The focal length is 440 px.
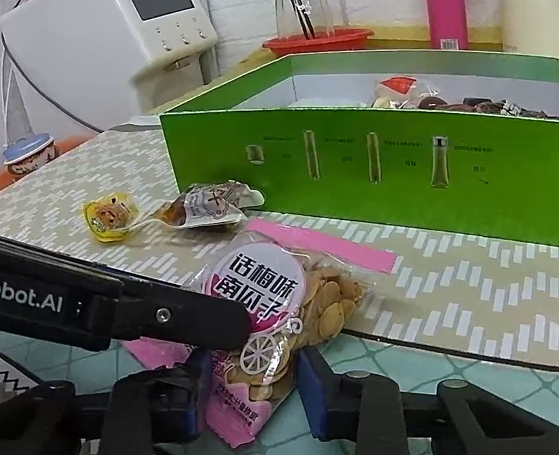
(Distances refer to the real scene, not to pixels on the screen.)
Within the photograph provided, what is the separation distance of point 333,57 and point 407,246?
263mm

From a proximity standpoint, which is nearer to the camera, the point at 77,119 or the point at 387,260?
the point at 387,260

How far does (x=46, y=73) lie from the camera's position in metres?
0.838

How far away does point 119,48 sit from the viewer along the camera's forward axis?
72.5cm

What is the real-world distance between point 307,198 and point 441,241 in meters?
0.084

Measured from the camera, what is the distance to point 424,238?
235mm

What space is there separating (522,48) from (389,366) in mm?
596

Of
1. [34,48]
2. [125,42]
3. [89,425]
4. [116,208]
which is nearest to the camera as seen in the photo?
[89,425]

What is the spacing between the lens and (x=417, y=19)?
703mm

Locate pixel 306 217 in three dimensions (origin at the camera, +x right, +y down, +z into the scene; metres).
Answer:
(0.016, -0.006, 0.276)

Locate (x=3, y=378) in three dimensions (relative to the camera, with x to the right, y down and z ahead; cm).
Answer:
(-13.7, 7.4, 18.1)

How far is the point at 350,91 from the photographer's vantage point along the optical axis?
0.431 metres

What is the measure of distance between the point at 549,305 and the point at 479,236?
6.4 centimetres

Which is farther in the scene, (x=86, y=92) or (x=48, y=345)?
(x=86, y=92)

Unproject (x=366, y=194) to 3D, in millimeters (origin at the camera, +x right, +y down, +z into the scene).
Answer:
(49, -19, 249)

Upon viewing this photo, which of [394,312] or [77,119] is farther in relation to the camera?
[77,119]

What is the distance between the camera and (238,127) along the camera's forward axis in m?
0.265

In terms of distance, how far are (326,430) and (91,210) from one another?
9.71 inches

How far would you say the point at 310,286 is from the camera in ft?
0.519

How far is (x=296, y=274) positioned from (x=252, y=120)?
0.423 feet

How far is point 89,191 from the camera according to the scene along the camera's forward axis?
0.386 m

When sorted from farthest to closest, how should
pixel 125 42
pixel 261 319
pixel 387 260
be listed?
pixel 125 42, pixel 387 260, pixel 261 319

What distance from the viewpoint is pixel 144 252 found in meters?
0.271
